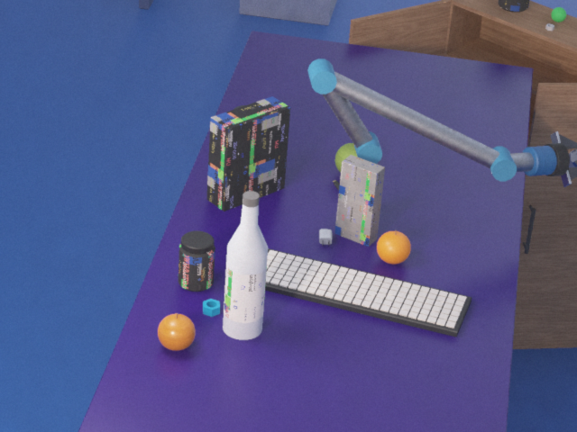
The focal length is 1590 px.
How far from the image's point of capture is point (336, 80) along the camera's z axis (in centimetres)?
324.4

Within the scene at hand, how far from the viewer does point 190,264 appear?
122.95 inches

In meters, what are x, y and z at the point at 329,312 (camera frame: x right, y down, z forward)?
(0.081, 0.191, 3.134)

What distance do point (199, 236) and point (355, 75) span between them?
3.336 feet

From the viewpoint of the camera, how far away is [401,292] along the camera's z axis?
3.179 metres

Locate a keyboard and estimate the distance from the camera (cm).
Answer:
(366, 292), 317.6 cm

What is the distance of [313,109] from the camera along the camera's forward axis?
12.611 ft

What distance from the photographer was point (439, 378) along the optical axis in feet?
9.774

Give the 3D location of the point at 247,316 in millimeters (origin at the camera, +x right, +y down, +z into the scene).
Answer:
(-77, 190, 3011)

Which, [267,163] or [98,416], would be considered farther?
[267,163]

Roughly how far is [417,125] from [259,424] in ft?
2.572

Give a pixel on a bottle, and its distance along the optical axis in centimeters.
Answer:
[245,274], 295.9 centimeters

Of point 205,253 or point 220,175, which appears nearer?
point 205,253

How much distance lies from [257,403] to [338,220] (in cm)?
60.3

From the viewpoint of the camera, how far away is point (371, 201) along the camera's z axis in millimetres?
3286

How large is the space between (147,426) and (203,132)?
2530 mm

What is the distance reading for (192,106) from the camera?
5.399 metres

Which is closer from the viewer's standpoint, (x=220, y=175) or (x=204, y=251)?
(x=204, y=251)

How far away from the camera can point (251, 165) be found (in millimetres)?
3412
